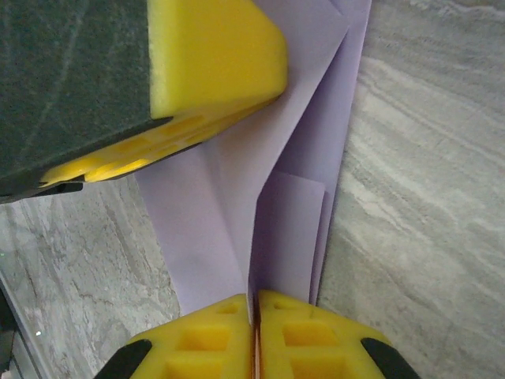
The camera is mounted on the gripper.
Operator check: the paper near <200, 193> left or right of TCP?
left
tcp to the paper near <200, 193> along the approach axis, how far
approximately 30 millimeters
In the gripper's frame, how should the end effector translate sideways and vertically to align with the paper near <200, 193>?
left by 20 millimeters / up by 24 millimeters
